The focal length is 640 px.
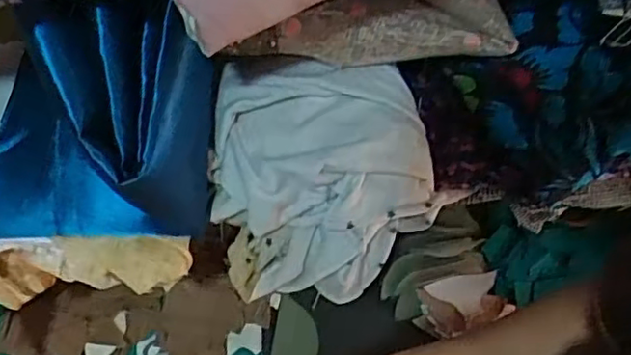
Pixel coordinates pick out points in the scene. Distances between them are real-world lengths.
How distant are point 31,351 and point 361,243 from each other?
43.1cm

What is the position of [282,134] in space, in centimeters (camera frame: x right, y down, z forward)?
(-2.6, -3.4, 51.1)

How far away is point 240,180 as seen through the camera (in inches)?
20.60

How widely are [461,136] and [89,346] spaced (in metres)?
0.471

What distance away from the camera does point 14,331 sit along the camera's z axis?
2.359 feet

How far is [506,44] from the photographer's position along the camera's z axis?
53.7 centimetres

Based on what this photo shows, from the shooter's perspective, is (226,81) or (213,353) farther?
(213,353)

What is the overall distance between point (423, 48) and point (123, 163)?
259 millimetres

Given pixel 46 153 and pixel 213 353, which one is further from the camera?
pixel 213 353

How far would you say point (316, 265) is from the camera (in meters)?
0.548

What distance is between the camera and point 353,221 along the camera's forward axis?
20.22 inches

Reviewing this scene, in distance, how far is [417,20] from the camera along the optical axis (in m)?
0.515

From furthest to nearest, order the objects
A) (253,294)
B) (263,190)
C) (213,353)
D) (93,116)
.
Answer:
(213,353), (253,294), (263,190), (93,116)

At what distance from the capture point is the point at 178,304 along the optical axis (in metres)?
0.764

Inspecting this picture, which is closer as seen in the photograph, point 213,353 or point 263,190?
point 263,190

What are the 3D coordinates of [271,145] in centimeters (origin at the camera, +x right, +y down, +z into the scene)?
(-3.5, -2.6, 51.0)

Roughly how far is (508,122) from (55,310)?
0.536 metres

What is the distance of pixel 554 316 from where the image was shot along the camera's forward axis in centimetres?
41.3

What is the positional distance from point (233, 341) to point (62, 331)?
195 millimetres

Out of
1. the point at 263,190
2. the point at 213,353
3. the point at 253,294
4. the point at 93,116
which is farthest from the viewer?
the point at 213,353

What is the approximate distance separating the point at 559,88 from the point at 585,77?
0.021 m

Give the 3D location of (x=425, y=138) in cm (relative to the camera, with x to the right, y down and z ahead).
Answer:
(9.3, -3.3, 54.6)

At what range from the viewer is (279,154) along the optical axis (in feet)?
1.662
